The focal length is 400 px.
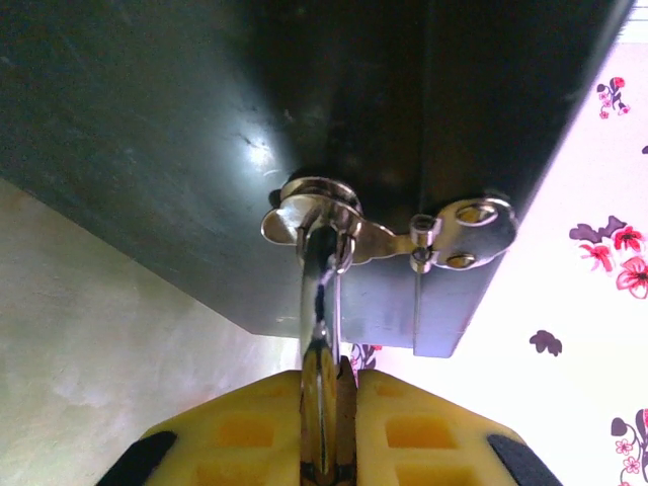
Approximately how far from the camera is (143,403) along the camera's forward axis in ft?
0.464

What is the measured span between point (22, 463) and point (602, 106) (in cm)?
75.7

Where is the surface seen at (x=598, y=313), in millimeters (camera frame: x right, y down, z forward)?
(385, 99, 551)

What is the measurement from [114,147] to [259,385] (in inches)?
2.14

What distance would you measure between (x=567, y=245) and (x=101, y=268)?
0.625m

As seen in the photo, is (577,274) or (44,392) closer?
(44,392)

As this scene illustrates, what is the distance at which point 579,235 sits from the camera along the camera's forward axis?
0.576 m

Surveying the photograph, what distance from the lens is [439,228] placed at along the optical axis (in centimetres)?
8.0

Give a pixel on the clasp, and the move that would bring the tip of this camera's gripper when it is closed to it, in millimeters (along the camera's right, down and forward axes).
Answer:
(380,242), offset (11, -30, -6)

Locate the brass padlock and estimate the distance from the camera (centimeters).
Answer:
(317, 405), 6.7 centimeters

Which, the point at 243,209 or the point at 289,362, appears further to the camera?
the point at 289,362

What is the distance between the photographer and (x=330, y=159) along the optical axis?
0.069 meters

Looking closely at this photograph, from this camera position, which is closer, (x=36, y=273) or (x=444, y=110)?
(x=444, y=110)

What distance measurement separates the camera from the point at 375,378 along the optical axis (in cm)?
8.4

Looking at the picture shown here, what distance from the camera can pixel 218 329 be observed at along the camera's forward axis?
18.7cm

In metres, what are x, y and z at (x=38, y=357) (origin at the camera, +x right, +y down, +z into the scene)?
(-0.073, 0.029, 0.100)

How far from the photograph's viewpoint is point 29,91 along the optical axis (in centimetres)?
6.4

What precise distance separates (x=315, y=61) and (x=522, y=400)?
2.043 ft

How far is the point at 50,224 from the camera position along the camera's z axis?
9.9 cm
